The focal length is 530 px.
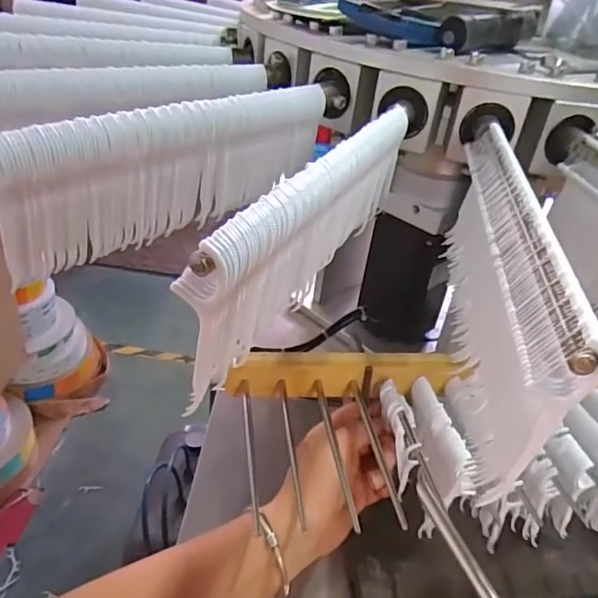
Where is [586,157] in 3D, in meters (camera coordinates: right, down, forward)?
(0.166, -0.082, 0.305)

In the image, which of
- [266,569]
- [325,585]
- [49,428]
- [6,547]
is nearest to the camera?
[266,569]

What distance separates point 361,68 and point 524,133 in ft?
0.358

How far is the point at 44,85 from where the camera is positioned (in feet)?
0.959

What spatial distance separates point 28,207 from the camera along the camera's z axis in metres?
0.221

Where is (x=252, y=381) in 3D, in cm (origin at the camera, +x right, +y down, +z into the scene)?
(-3.5, 6.2, 39.7)

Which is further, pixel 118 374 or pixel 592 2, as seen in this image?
pixel 118 374

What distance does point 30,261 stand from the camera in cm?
23.8

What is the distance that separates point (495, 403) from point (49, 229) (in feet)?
0.998

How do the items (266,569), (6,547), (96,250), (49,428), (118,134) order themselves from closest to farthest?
(118,134) < (96,250) < (266,569) < (6,547) < (49,428)

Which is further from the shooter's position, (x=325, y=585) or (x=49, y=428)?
(x=49, y=428)

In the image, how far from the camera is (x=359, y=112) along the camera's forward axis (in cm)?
35.1

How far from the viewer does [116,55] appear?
0.380m

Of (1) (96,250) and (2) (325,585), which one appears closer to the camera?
(1) (96,250)

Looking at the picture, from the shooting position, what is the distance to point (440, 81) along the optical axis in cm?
32.2

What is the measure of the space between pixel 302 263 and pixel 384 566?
0.919ft

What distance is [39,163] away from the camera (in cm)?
21.3

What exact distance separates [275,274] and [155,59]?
0.264 meters

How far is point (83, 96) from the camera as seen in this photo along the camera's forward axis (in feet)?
1.002

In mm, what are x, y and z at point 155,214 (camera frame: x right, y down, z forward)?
(-77, -45, 284)

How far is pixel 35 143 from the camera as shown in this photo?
8.30 inches

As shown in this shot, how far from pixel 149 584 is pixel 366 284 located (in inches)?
15.98

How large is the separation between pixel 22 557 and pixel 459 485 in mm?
1402
